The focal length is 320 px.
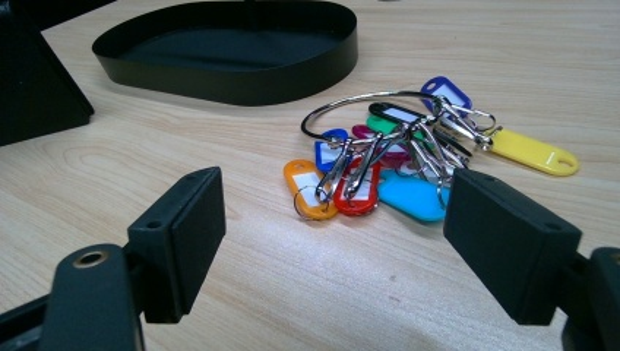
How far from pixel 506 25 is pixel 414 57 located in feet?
0.348

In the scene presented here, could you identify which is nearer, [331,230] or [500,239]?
[500,239]

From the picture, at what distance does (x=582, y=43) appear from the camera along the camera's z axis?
25.8 centimetres

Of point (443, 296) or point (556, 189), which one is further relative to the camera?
point (556, 189)

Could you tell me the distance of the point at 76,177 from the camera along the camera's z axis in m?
0.218

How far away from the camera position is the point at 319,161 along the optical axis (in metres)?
0.183

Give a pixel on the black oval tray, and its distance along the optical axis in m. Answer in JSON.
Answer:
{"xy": [234, 50], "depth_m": 0.343}

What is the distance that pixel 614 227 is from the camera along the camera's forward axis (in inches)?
5.47

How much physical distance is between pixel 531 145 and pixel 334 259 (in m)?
0.127

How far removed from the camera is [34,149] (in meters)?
0.253

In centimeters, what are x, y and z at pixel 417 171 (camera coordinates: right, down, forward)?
(5.6, -0.2, 16.5)

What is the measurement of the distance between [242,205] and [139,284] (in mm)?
116

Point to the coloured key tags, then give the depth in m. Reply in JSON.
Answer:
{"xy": [402, 157], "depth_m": 0.173}

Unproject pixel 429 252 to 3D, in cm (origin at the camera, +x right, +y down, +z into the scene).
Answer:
(5.4, 3.5, 14.2)

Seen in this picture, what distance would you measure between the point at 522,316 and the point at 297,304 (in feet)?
0.281

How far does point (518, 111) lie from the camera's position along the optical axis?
206 millimetres

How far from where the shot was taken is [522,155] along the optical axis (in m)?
0.171

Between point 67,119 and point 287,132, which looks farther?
point 67,119

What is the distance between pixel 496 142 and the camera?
0.178 meters
